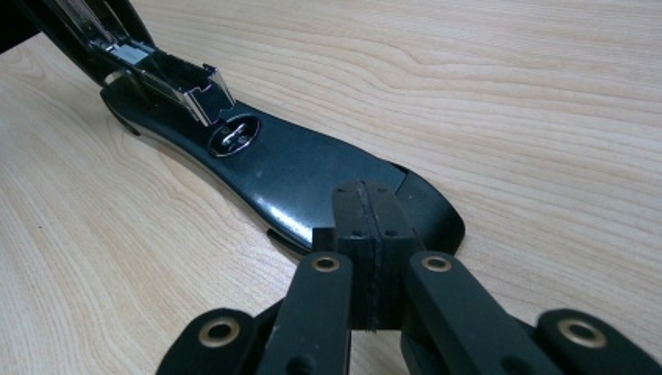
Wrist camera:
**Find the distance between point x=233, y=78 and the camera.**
Around 9.1 inches.

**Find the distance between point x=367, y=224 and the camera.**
Around 3.1 inches.

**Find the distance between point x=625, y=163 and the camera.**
Around 4.9 inches.

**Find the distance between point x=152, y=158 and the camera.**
Around 7.6 inches.

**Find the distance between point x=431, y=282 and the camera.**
Around 2.4 inches.

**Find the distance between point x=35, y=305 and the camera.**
Around 5.8 inches.

